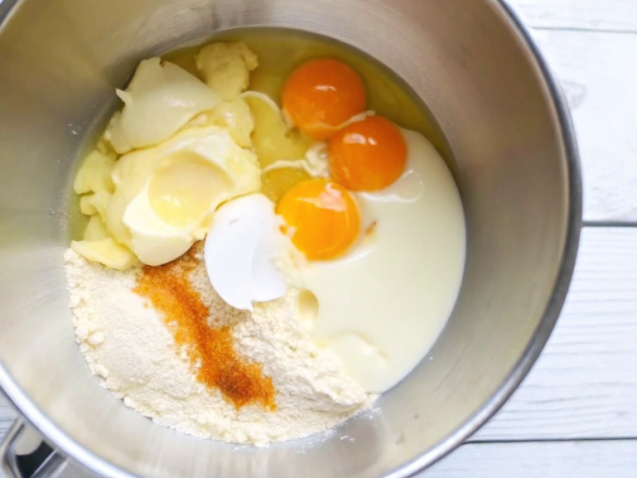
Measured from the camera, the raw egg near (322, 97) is 0.387 m away.
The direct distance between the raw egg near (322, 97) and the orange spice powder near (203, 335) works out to 0.124 m.
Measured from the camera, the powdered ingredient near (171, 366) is 0.369 m away.
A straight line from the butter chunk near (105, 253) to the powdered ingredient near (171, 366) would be 0.061 m long.
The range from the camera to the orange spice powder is 0.376 m.
